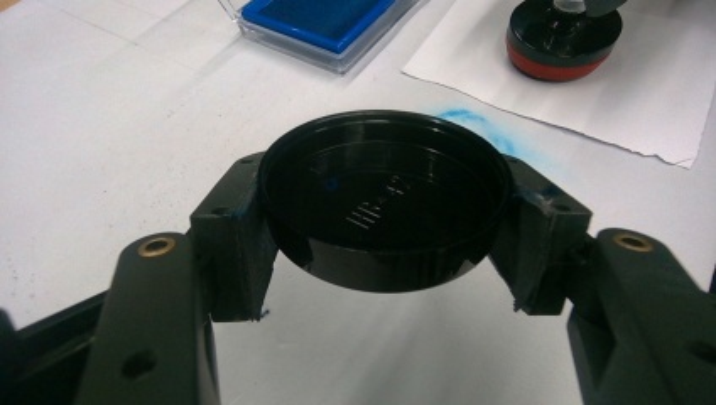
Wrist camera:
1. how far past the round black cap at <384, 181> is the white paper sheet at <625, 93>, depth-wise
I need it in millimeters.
87
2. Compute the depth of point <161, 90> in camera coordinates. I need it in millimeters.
229
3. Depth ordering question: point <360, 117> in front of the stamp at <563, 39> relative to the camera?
Yes
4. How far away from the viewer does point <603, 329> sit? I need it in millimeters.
64
